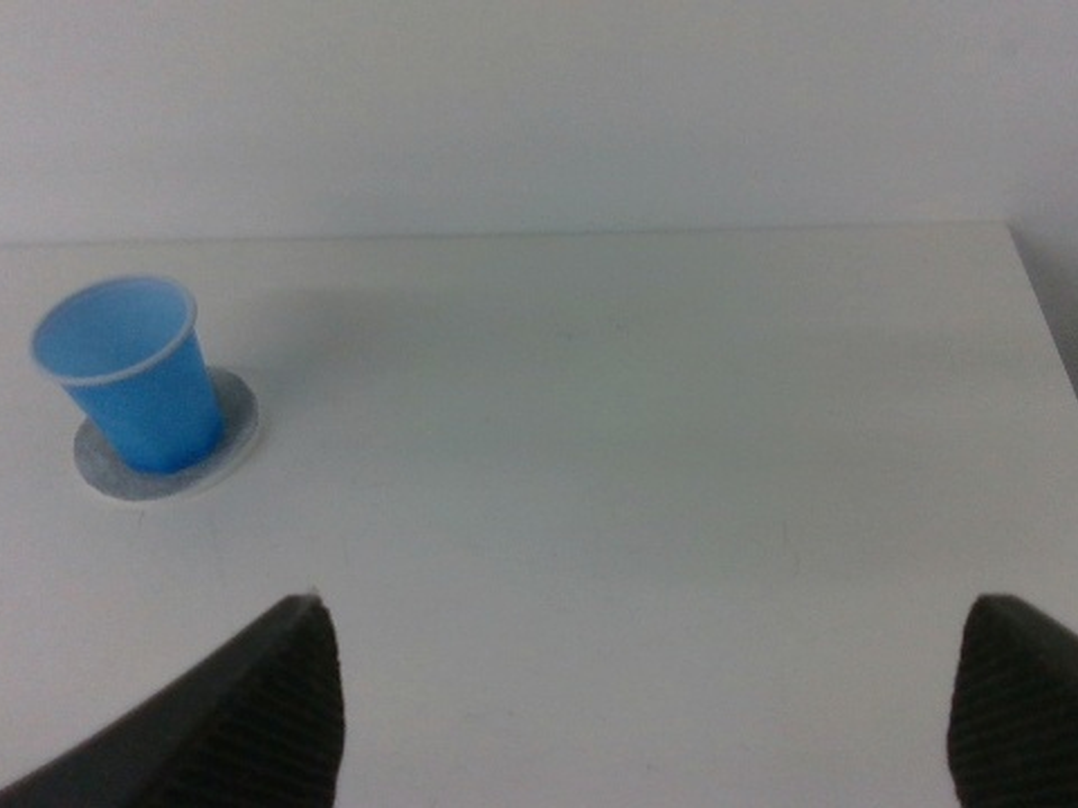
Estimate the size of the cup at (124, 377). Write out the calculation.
Physical size ≈ 9.1 cm
Opposite edges: (102, 283), (147, 471)
Size in pixels = √((147 - 102)² + (471 - 283)²) = 193 px
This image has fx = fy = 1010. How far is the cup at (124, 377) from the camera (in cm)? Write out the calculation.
Distance = focal length × physical size / size in pixels = 1010 × 9.1 / 193 = 47.6 cm
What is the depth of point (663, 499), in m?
0.47
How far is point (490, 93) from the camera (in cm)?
55.8
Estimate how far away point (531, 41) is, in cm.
53.6
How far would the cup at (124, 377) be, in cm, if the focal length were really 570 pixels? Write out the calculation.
Distance = focal length × physical size / size in pixels = 570 × 9.1 / 193 = 26.9 cm
